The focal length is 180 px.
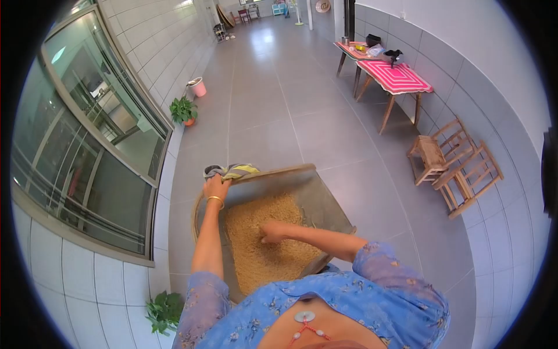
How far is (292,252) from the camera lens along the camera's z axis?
59.6cm

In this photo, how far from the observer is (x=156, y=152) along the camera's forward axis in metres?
1.887

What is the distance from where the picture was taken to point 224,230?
0.646 m

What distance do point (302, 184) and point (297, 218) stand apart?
0.137 meters

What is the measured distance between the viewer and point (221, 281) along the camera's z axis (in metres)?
0.304

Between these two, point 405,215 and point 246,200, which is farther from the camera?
point 405,215

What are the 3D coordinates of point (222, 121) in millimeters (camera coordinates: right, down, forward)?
(-852, -721, 2322)

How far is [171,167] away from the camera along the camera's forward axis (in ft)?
6.315

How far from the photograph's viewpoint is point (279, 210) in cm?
69.7

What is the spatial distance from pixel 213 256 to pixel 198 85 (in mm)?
3284

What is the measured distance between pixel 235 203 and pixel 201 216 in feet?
0.594

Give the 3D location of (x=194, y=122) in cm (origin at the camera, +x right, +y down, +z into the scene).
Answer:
(-133.1, -76.2, 236.5)

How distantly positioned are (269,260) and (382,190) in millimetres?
1348

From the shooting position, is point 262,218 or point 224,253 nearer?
point 224,253

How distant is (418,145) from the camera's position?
142.1cm

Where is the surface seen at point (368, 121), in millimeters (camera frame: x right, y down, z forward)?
(1010, -613, 1902)

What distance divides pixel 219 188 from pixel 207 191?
4.8 centimetres

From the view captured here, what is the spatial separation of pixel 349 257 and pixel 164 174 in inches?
82.46

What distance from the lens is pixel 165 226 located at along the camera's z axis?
61.11 inches

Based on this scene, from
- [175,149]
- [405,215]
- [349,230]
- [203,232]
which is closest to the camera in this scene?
[203,232]

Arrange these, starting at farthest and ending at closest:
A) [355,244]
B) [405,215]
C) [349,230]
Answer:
[405,215] → [349,230] → [355,244]

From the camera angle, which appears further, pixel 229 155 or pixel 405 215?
pixel 229 155

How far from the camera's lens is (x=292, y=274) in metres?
0.523
